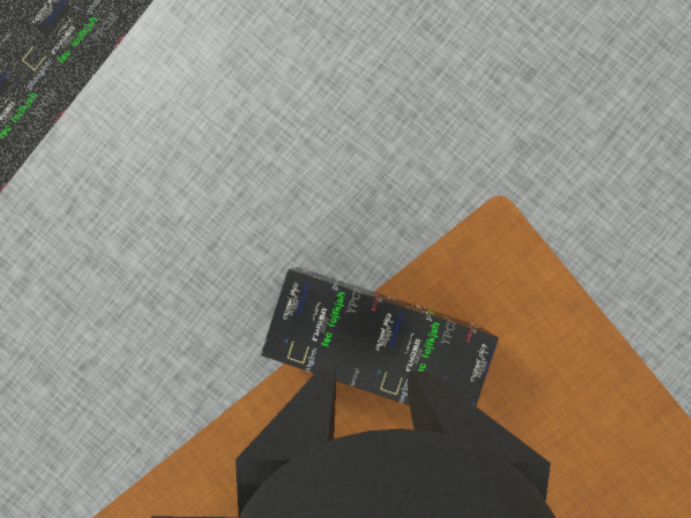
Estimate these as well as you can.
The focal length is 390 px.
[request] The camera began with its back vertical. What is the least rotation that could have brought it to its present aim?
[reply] 88°
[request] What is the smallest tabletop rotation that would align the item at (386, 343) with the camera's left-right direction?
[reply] 18°
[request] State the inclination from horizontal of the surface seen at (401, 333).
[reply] 0°
